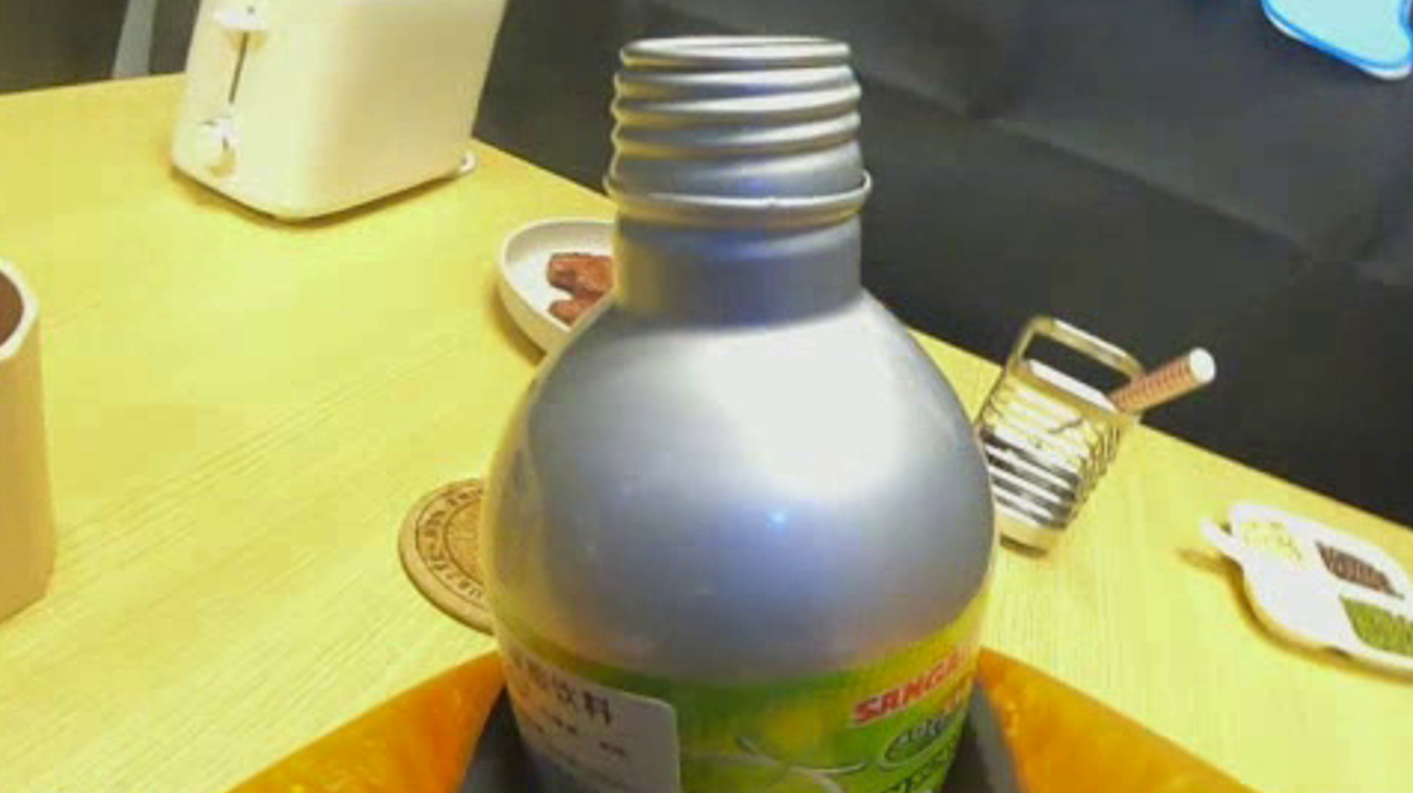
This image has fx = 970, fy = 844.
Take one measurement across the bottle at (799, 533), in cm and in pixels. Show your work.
Actual size ≈ 5.6 cm
Opposite edges: (488, 533), (989, 533)
Apparent size = 989 - 488 = 501 px
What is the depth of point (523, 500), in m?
0.100
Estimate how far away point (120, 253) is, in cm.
45.6
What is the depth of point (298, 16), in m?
0.495
